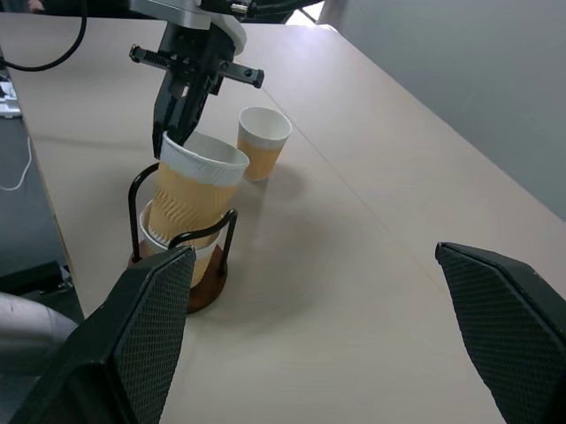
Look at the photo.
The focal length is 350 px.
Depth estimate for pixel 283,226, please.
[A] 17.9 in
[B] 9.2 in
[A]
Work out how far pixel 318,235 is from the camera's viewpoint.
[A] 10.8 in
[B] 18.2 in
[C] 30.8 in
[B]
Range to pixel 26,348?
[A] 18.4 in
[B] 9.6 in
[A]
Let me know the depth of pixel 79,282.
[A] 13.2 in
[B] 6.6 in
[A]
Please estimate how far pixel 315,71 lies from pixel 318,235.
[A] 17.0 in
[B] 10.3 in
[C] 6.2 in
[D] 3.8 in
[A]
